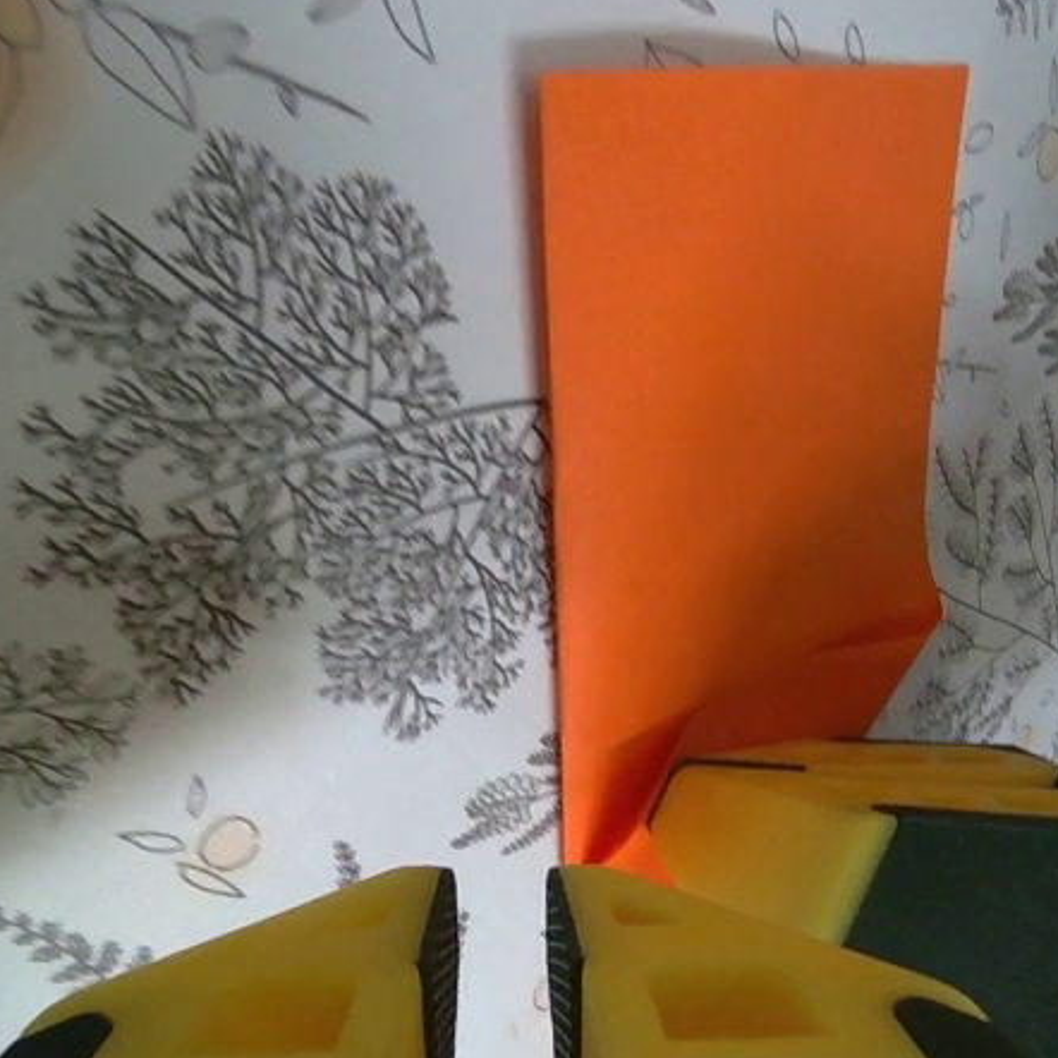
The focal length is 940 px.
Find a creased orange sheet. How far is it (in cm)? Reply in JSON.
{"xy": [750, 216], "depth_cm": 13.2}
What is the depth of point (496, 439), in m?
0.12
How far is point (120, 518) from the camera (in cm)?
9.5
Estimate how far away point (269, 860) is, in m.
0.12
